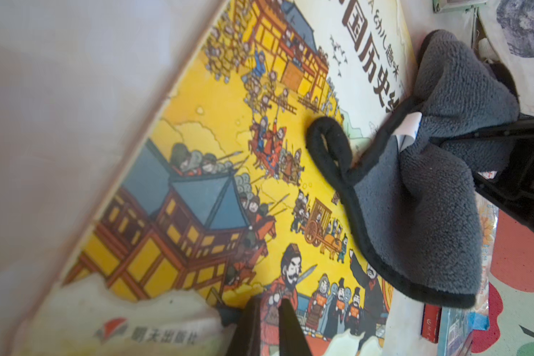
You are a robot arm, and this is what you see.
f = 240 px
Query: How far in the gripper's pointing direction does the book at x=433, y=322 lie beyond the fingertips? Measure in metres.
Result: 0.105
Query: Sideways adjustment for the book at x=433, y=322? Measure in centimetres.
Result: 18.2 right
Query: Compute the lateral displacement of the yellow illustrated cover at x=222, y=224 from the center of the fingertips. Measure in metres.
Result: 0.017 left
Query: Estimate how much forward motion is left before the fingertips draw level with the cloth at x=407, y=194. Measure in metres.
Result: 0.075
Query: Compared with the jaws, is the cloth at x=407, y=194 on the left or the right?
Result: right
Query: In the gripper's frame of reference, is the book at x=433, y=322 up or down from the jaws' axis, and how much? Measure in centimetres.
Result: 17.2 down
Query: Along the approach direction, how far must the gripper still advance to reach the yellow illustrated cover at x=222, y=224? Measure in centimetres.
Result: 0.8
